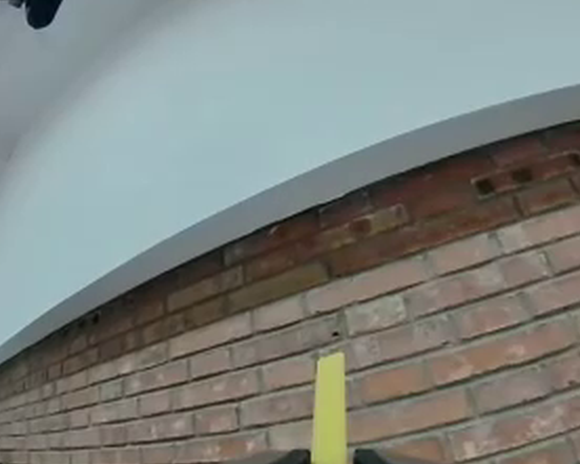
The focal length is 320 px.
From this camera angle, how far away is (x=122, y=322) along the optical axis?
2.695 ft

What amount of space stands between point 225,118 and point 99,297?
0.548 m

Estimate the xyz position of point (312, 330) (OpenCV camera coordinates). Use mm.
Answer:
(38, 177, 551)

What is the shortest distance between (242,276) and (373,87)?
455 millimetres

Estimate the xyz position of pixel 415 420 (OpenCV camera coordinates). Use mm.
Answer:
(186, 283, 397)

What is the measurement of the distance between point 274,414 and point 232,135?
1.847 ft

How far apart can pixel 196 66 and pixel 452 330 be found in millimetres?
1004

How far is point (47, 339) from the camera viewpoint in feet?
3.357

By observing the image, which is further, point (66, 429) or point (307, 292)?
point (66, 429)

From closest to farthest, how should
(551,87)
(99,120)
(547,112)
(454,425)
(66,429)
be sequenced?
(454,425) → (551,87) → (547,112) → (66,429) → (99,120)

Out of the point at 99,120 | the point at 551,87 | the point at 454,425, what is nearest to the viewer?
the point at 454,425

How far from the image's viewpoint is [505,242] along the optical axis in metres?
0.461

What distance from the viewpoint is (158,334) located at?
73.3cm

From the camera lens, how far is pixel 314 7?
2.702 ft

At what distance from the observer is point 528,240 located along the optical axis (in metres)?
0.443

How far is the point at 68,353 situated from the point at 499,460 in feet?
3.938

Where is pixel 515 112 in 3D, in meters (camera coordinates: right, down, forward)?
(0.358, -0.215, 0.445)

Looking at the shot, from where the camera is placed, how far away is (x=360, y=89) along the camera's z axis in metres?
0.574

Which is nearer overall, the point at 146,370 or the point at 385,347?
the point at 385,347

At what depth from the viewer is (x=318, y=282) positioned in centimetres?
59.0

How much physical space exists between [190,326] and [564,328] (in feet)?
2.398

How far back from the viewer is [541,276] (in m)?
0.408

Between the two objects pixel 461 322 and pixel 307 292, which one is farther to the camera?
pixel 307 292
